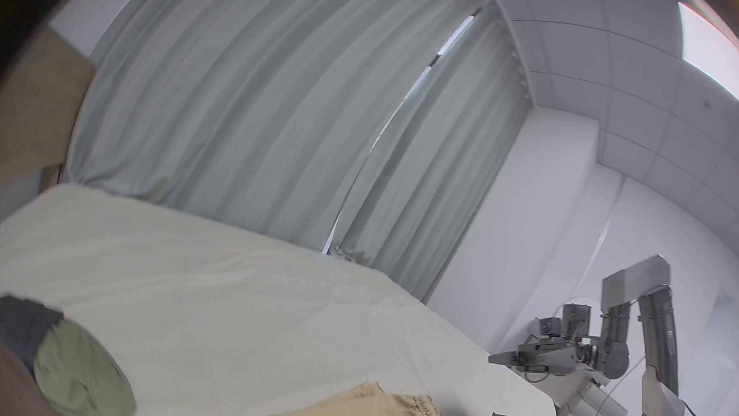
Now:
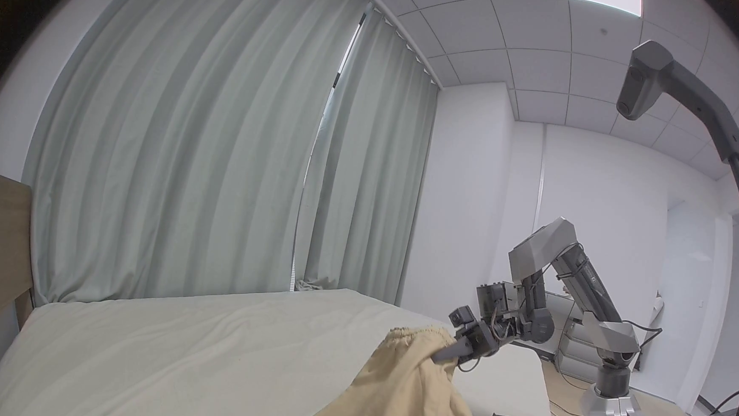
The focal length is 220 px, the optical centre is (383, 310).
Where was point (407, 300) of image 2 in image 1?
[434, 304]
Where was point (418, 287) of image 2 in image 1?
[449, 294]
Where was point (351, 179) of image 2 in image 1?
[420, 161]
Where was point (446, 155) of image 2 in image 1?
[519, 172]
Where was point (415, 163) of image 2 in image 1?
[487, 170]
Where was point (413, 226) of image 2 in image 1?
[464, 232]
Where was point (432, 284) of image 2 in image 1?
[464, 296]
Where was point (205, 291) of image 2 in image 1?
[235, 223]
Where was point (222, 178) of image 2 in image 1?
[291, 115]
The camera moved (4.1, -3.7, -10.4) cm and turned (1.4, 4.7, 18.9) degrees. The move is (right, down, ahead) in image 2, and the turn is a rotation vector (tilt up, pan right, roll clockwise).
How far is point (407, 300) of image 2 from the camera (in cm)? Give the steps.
In image 1: (434, 304)
Lens distortion: small
Without the rotation = (434, 304) rotated by (-1.4, -4.7, -18.9) degrees = (412, 296)
Disparity in x = 412 - 407 = 5 px, too small to triangulate
Depth ≈ 244.9 cm
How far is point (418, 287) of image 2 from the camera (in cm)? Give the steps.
In image 1: (449, 294)
Lens distortion: small
Without the rotation = (449, 294) rotated by (-1.4, -4.7, -18.9) degrees = (422, 282)
Disparity in y = 282 - 287 = -5 px, too small to triangulate
Depth ≈ 236.9 cm
